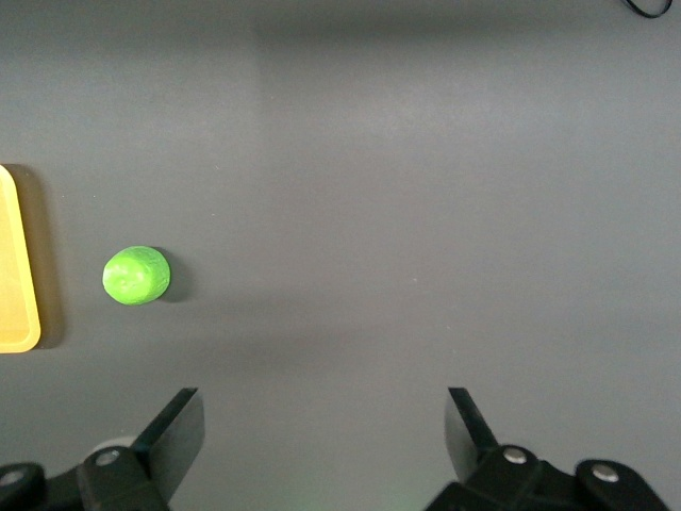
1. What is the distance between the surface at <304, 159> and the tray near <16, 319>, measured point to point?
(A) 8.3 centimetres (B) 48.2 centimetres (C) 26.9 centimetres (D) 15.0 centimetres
(B)
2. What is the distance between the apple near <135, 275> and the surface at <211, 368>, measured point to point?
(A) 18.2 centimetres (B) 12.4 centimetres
(A)
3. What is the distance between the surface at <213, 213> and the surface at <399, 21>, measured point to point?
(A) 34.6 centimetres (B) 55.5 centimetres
(A)
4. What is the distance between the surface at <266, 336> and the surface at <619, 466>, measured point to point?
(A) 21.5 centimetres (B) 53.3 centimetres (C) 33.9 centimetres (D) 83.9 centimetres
(B)
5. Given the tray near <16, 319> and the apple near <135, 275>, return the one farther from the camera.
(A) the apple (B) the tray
(B)
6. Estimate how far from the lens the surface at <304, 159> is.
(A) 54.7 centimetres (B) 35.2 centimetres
(A)
